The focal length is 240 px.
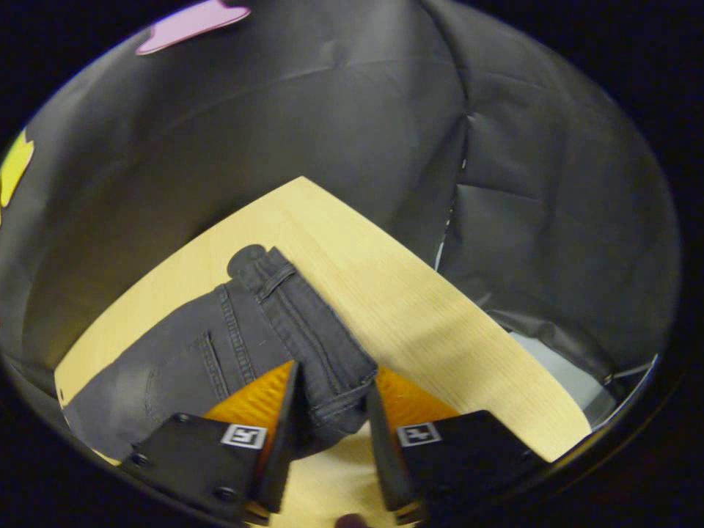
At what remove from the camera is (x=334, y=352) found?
0.136 m

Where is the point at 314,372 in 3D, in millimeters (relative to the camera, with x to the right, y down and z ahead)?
(-21, 75, 127)

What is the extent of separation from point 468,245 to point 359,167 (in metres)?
0.483

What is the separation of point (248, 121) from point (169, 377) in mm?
341

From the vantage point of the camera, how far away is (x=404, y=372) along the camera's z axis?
13.2 centimetres

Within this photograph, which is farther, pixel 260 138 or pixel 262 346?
pixel 260 138

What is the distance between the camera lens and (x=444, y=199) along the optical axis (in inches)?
22.90

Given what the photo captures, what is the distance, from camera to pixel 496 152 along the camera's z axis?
1.398 ft

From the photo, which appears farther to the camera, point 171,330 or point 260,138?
point 260,138

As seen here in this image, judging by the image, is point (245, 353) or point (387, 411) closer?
point (387, 411)

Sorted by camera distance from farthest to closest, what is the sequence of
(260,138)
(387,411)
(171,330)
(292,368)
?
(260,138), (171,330), (292,368), (387,411)

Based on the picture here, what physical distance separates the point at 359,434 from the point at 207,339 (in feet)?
0.460

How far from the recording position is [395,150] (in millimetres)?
394

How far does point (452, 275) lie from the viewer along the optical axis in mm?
827

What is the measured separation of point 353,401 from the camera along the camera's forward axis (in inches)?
4.31

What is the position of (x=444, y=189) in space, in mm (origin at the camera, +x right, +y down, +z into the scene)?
(240, -216, 547)

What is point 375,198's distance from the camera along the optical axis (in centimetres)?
45.0

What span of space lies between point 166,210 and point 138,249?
0.086m

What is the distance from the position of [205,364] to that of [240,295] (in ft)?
0.247

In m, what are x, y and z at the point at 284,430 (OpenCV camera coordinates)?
(-0.023, 0.070, 0.064)

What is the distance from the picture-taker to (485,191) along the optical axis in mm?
524

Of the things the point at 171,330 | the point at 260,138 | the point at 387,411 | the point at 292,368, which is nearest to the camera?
the point at 387,411

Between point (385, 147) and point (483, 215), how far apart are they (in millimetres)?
377
